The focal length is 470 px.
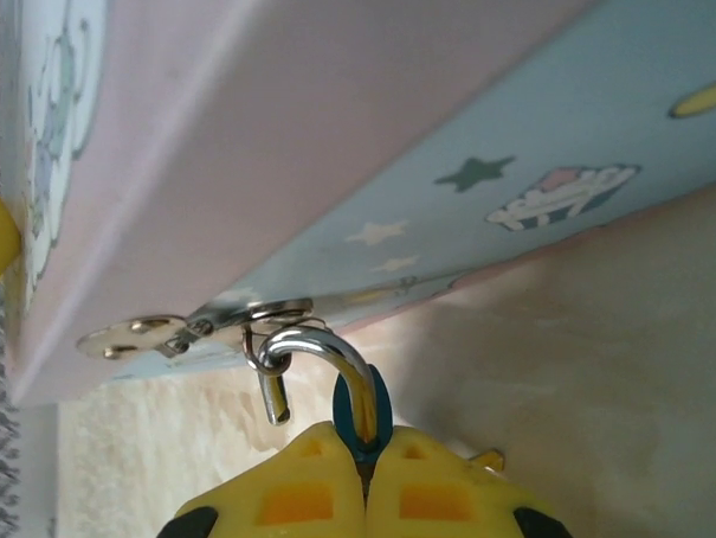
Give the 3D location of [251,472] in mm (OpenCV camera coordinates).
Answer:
(-17, 32, 73)

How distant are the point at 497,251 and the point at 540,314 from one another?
0.017 m

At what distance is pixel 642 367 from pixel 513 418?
2.7cm

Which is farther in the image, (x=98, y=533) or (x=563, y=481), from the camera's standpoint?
(x=98, y=533)

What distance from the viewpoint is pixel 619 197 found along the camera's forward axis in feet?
0.211

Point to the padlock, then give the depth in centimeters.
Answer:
(361, 417), 8.4 centimeters

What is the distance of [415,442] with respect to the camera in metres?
0.081

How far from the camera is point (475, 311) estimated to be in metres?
0.098

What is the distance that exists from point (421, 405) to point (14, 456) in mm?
679

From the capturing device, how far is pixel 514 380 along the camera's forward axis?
9.0 centimetres

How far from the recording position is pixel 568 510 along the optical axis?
0.267 feet

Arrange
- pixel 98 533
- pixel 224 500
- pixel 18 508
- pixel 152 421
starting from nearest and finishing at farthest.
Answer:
1. pixel 224 500
2. pixel 152 421
3. pixel 98 533
4. pixel 18 508

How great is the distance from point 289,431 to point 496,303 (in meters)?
0.093

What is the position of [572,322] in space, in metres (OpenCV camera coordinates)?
(0.038, 0.010, 0.082)

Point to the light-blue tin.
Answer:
[555, 166]

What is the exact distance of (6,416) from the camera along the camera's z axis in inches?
22.60

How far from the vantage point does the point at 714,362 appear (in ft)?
0.215

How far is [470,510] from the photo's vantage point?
6.6cm

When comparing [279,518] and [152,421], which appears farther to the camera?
[152,421]
